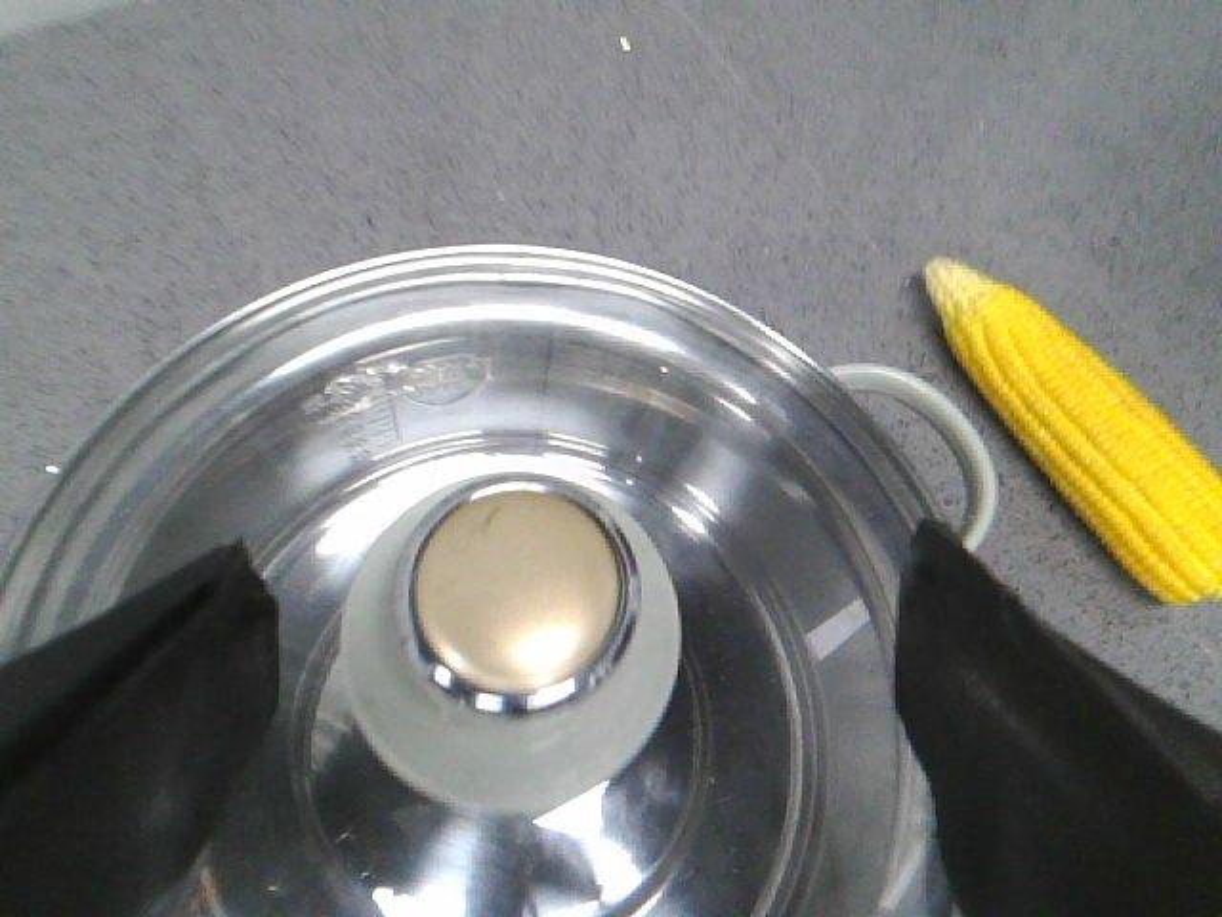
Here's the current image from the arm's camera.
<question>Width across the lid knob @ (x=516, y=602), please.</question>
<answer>Around 38 mm</answer>
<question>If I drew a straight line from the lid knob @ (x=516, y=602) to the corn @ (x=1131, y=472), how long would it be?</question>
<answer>Around 312 mm</answer>
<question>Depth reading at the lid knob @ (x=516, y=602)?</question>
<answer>Around 167 mm</answer>
